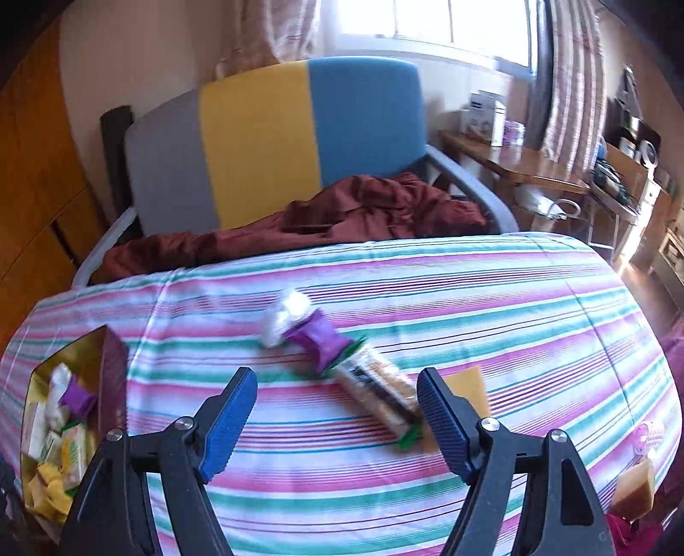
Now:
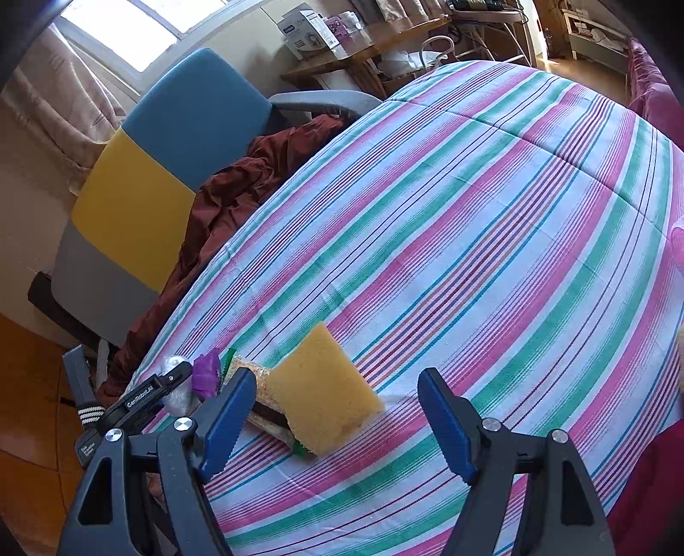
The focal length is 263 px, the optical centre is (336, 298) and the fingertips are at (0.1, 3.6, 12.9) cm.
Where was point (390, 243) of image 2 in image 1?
[507, 341]
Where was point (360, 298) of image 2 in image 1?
[477, 362]
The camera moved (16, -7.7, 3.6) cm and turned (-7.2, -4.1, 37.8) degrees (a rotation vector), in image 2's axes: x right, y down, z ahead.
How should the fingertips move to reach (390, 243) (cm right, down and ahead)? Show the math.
Same point in image 1: (507, 341)
Lens distortion: too large to triangulate
Depth by eye ≈ 21.5 cm
Right of the camera ≈ 4.5 cm
Down from the camera ≈ -4.7 cm
Offset = (right, down, depth) - fingertips = (4.5, -4.7, 21.5) - (0.1, 3.6, 12.9) = (4.4, -8.3, 8.6) cm
Between the fingers? no
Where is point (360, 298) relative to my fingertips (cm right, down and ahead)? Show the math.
Same point in image 1: (477, 362)
Lens distortion: too large to triangulate
Depth by eye ≈ 21.0 cm
Right of the camera = (x - centre x) · depth / focal length = (360 - 336) · 21.0 / 263 = 1.9 cm
Down from the camera = (y - centre y) · depth / focal length = (298 - 298) · 21.0 / 263 = 0.0 cm
Offset = (right, down, depth) - fingertips = (1.9, 0.0, 21.0) - (0.1, 3.6, 12.9) = (1.8, -3.6, 8.1) cm
Between the fingers? no
